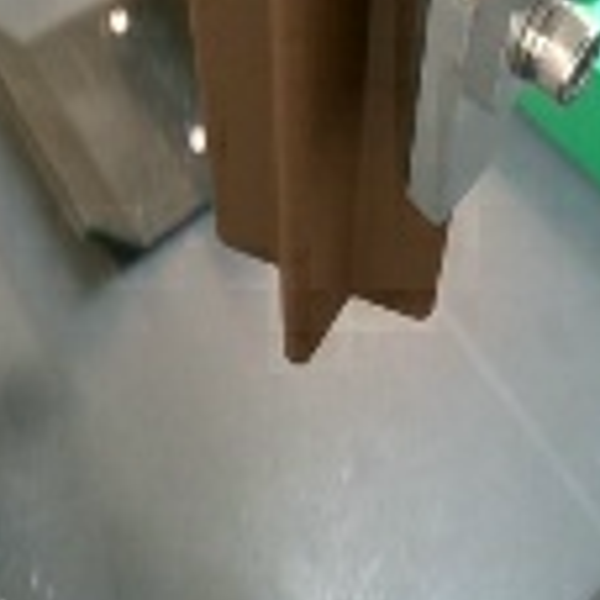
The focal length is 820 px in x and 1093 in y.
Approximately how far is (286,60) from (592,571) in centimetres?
27.3

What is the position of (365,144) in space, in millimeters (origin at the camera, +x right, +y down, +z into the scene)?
(12, -22, 154)

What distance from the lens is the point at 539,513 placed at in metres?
0.35

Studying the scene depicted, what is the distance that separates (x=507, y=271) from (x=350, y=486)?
118 mm

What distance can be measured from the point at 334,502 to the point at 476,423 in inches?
2.75

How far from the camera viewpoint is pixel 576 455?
14.26 inches

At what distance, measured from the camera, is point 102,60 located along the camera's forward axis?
1.384 feet

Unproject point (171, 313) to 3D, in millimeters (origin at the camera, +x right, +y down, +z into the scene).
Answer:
(-58, 4, 373)

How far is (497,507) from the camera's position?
34.9cm

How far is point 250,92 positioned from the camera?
0.492 feet

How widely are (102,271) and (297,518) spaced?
124mm

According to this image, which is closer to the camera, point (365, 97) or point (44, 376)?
point (365, 97)

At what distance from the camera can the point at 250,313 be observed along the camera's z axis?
1.235 feet

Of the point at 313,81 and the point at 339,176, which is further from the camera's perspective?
the point at 339,176

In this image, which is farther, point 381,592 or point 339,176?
point 381,592

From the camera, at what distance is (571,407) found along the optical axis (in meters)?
0.37

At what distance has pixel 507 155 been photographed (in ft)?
1.42

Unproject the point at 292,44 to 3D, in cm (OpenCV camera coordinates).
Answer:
(-0.1, -2.9, 12.1)

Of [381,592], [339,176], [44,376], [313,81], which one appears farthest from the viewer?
[44,376]

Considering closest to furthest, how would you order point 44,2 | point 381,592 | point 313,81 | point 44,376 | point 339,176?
1. point 313,81
2. point 339,176
3. point 381,592
4. point 44,376
5. point 44,2

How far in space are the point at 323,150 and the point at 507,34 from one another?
4.4 centimetres

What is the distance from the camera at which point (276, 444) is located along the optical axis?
35.1cm

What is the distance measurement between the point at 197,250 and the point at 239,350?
4.5 centimetres
